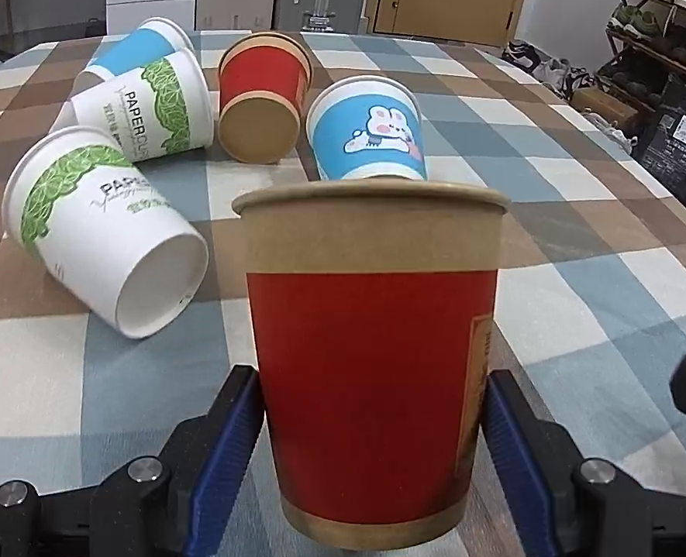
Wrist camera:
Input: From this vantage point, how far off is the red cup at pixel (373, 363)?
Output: about 0.098 m
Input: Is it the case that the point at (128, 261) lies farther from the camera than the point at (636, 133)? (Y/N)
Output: N
